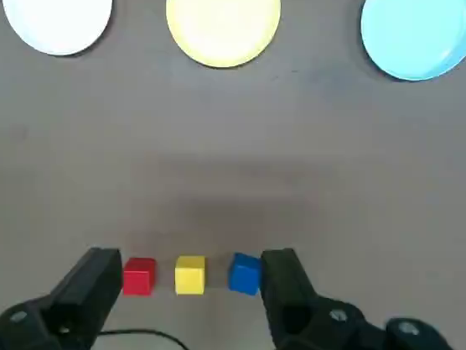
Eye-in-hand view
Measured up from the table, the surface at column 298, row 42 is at 0.0 inches.
